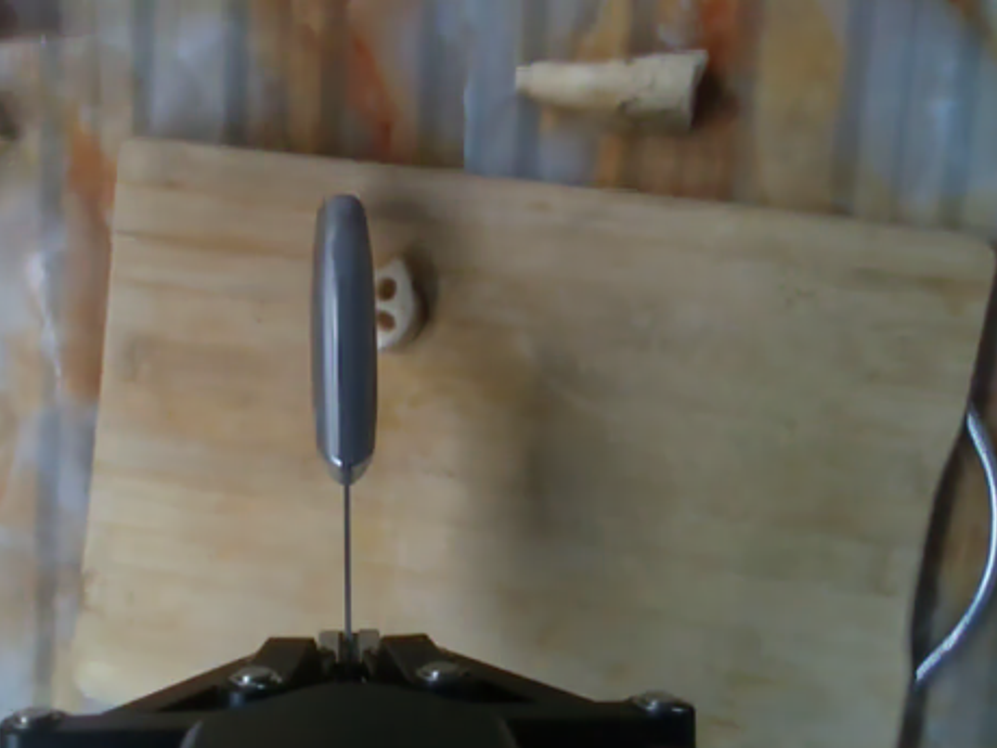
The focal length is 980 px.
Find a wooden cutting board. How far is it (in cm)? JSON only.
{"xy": [675, 389], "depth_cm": 38.0}
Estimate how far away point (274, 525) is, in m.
0.407
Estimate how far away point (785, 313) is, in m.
0.371
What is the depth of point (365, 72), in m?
0.396
